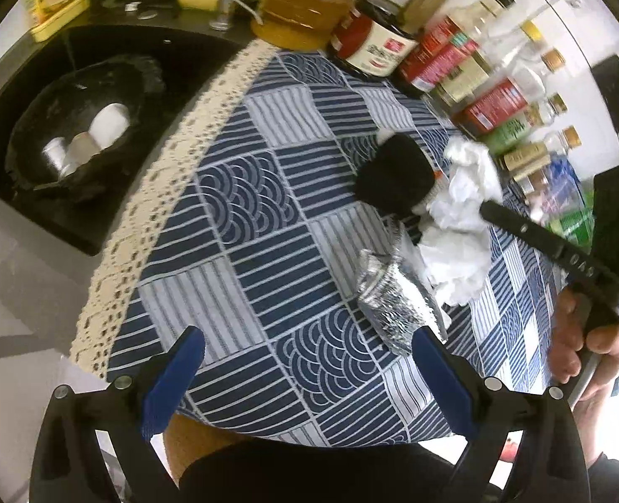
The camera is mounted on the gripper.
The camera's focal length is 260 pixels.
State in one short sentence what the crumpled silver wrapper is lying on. The silver wrapper is on the blue and white patterned tablecloth.
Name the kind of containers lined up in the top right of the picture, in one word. Bottles
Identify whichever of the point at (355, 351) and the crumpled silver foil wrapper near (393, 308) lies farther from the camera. The point at (355, 351)
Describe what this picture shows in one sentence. A gripper with blue-padded fingers hovers over a table covered with a blue and white patterned cloth, holding a crumpled silver wrapper, white crumpled tissue and a black object, with bottles along the far edge and a dark bin to the left.
